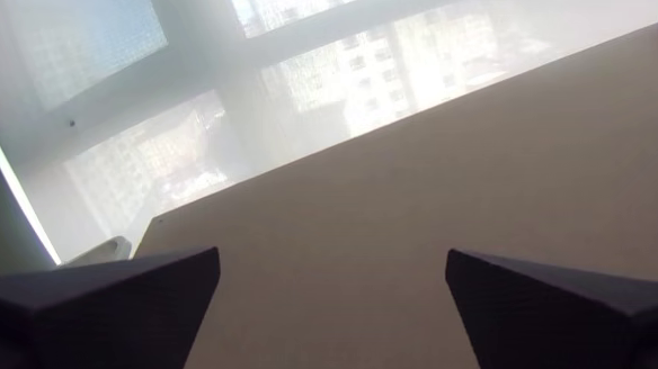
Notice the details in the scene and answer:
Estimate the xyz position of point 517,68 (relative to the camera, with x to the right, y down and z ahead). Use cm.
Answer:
(37.1, -22.5, 67.6)

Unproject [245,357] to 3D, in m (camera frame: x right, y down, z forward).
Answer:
(-0.057, 0.119, 0.244)

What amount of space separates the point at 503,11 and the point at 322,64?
36.2 cm

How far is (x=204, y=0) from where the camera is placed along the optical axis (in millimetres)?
566

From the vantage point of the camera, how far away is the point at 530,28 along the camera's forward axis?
0.65 meters

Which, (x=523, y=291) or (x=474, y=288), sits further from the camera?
(x=474, y=288)

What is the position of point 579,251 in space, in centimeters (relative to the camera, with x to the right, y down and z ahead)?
(16.6, 4.7, 21.8)

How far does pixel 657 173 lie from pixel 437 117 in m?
0.30

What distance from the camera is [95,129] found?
624mm

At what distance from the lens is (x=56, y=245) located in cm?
70.9

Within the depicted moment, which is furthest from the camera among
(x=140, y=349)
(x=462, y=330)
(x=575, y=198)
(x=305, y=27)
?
(x=305, y=27)

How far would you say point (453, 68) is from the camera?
66.3cm

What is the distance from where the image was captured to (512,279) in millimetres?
75

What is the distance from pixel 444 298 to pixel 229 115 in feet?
1.71

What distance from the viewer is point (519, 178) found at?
1.032 feet

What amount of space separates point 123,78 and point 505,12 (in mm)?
712

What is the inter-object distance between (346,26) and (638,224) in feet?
1.76

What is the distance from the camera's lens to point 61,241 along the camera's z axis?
0.71 meters

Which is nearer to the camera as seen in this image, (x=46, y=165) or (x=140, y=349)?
(x=140, y=349)

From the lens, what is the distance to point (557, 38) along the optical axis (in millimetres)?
662

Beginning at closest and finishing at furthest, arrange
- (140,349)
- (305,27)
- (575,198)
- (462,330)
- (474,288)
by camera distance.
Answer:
(140,349) < (474,288) < (462,330) < (575,198) < (305,27)

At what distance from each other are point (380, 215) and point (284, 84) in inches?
14.93

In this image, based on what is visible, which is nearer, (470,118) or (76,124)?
(470,118)
